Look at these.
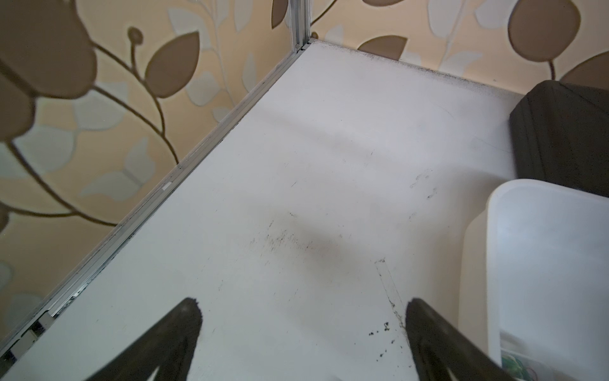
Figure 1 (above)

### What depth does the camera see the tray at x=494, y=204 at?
19.9 cm

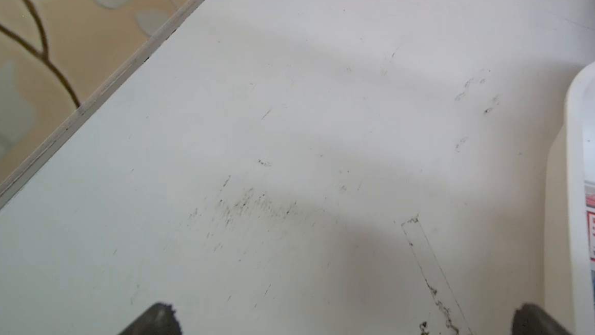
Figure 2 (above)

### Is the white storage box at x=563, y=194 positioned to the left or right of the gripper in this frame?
right

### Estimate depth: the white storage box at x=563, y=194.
16.9 cm

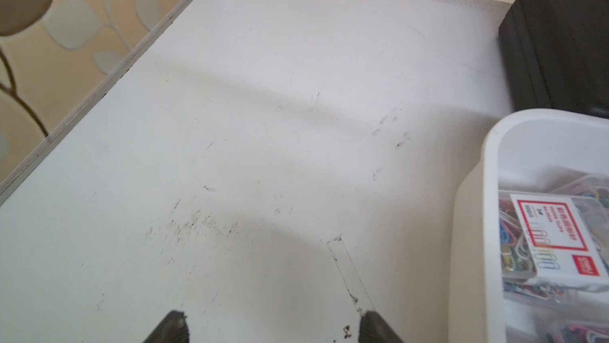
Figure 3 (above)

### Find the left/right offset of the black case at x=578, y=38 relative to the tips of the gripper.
right: 25.7 cm

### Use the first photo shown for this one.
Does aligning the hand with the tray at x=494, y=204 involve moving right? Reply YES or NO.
YES

